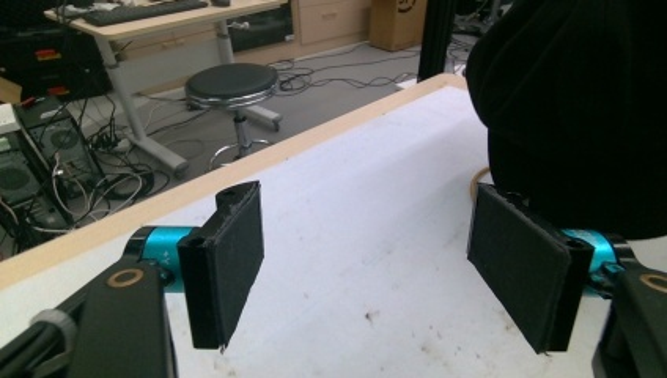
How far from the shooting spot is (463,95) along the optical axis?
0.646m

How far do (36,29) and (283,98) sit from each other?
4.925 ft

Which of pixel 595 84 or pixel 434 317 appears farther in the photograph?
pixel 434 317

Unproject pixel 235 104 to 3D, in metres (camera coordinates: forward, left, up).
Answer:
(1.078, 0.311, 0.266)

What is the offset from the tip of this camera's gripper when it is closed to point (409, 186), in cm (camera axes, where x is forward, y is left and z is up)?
(31.2, -8.5, 1.0)

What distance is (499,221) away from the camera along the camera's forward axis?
91 millimetres

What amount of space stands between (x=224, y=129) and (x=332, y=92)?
77.2 centimetres

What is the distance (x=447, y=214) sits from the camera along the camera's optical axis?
38.5 centimetres

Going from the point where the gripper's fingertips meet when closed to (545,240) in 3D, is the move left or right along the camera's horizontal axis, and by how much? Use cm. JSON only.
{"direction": "right", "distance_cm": 3.5}

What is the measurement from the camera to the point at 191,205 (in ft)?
1.339

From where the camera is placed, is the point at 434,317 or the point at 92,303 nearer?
the point at 92,303

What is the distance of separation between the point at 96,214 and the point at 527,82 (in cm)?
150.4

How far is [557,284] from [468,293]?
0.847 ft

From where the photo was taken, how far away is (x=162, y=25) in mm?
1177

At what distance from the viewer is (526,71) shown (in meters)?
0.281

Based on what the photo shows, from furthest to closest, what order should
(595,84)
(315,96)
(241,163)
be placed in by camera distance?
(315,96)
(241,163)
(595,84)

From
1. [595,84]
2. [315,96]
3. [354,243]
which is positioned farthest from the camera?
[315,96]

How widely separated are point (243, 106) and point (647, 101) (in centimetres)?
101.0

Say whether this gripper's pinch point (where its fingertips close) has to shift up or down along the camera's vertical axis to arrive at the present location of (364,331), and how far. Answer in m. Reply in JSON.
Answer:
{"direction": "down", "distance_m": 0.108}

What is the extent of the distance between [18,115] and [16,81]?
1113mm

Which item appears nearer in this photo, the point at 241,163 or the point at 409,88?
the point at 241,163

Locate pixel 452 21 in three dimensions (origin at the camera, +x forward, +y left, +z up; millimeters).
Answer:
(1306, -456, 645)

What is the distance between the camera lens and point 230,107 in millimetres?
1078

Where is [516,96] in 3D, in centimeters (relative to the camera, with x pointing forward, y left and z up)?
(27.6, -14.9, 7.5)

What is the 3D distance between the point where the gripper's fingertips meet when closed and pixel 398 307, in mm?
209

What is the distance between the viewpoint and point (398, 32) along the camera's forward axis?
2.851m

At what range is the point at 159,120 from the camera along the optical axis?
1.977 metres
